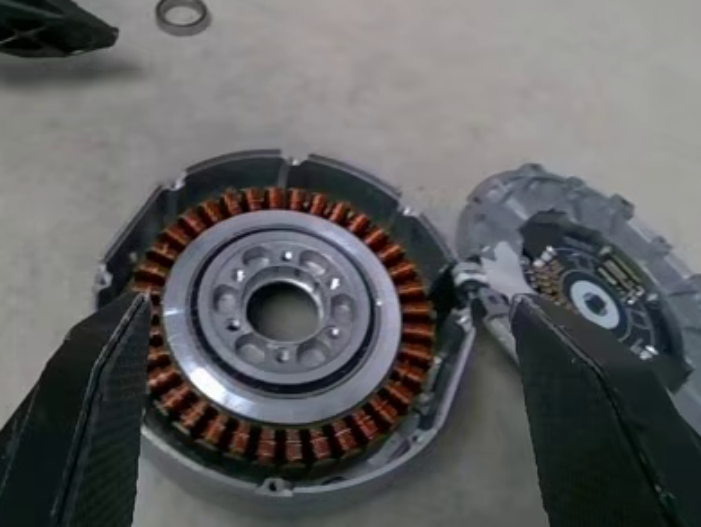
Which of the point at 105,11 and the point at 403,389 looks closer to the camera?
the point at 403,389

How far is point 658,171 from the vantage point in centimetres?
23.9

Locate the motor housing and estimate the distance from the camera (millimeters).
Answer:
[281,321], 167 millimeters

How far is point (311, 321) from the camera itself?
16.8cm

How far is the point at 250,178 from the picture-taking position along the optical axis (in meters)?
0.178

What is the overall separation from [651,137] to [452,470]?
0.142 meters

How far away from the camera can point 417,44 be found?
0.832ft

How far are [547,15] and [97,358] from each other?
24.9 cm

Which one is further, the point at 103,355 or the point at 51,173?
the point at 51,173

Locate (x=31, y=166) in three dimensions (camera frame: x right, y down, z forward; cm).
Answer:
(-8.8, -2.7, 18.6)

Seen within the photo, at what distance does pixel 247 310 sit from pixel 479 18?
0.540ft

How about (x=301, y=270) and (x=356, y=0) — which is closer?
(x=301, y=270)

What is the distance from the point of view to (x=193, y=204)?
0.173 metres

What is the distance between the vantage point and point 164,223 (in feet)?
0.554

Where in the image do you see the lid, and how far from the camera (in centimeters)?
[676, 321], 19.4 centimeters

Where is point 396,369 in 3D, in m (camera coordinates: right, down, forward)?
(0.009, 0.023, 0.159)

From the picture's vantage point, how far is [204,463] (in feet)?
0.484

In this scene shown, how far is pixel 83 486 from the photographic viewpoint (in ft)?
0.219

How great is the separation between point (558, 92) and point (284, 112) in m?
0.098
